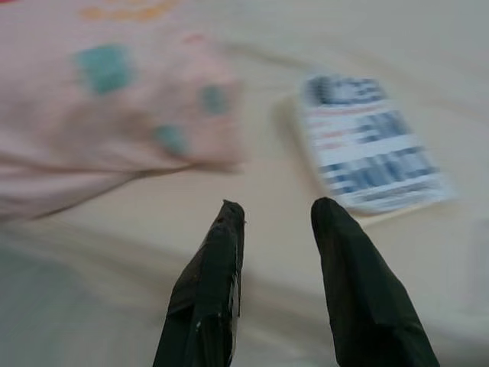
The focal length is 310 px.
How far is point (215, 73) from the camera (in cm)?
30.8
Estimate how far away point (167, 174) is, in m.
0.376
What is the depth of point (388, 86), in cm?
44.5
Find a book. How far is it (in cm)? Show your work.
Location: (367, 149)
Opposite edges: (313, 77), (402, 209)
Span in pixels = √((402 − 313)² + (209 − 77)²) = 159 px
Actual span ≈ 18.4 cm
Distance = focal length × actual span / span in pixels = 310 × 18.4 / 159 = 35.9 cm
